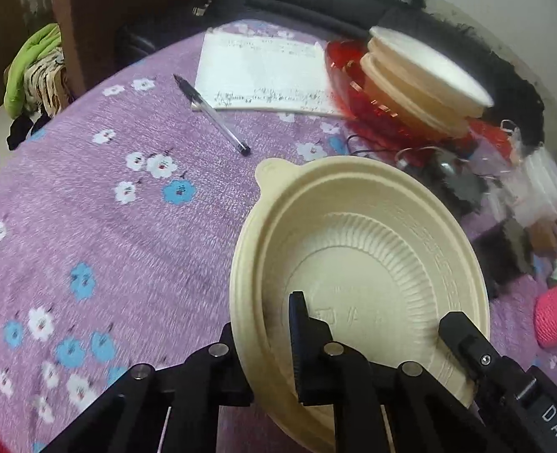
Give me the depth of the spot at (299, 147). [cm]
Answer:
21.3 centimeters
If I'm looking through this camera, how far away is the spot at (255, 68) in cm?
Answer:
25.7 centimeters
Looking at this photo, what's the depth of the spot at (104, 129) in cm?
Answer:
18.0 centimeters
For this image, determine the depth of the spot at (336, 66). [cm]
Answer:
20.1 centimeters
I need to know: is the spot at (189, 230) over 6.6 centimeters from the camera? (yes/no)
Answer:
yes
